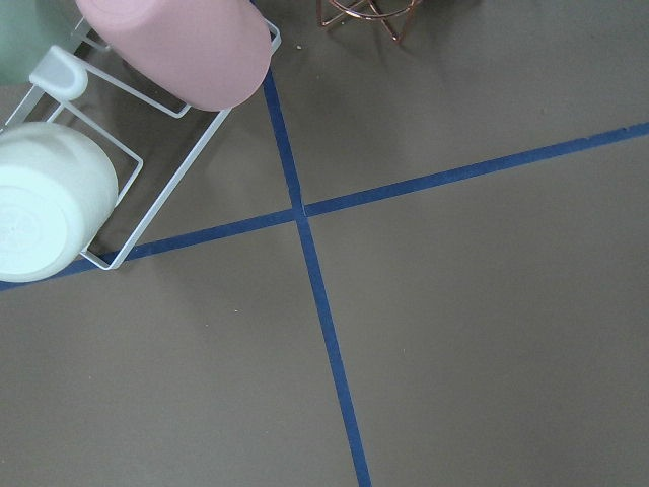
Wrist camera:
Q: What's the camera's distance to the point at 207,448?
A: About 37.4 centimetres from the camera.
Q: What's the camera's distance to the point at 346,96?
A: About 37.2 centimetres from the camera.
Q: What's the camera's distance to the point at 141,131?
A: About 37.1 centimetres from the camera.
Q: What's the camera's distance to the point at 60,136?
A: About 25.2 centimetres from the camera.
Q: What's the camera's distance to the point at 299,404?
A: About 37.4 centimetres from the camera.
